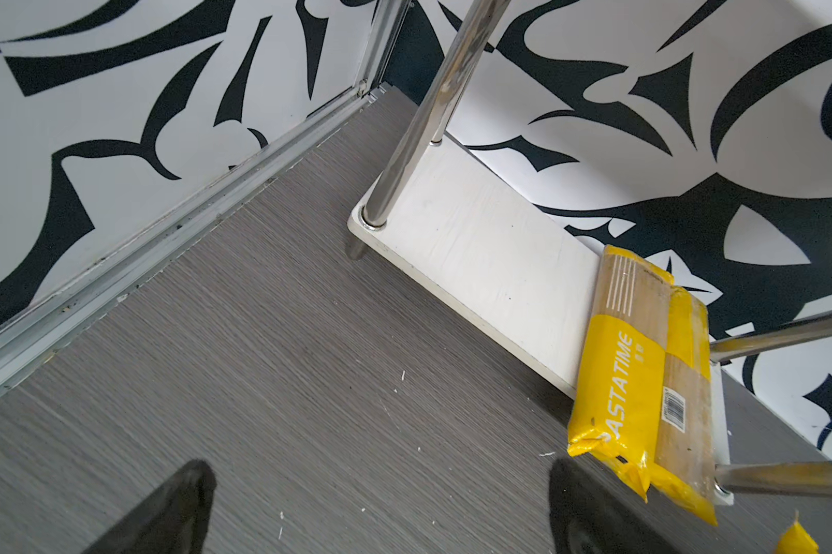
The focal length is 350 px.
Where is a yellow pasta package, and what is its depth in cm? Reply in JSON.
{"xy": [620, 373], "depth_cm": 34.7}
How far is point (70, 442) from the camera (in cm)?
25.0
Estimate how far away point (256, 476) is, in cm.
28.2
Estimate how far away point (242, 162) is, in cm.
46.2
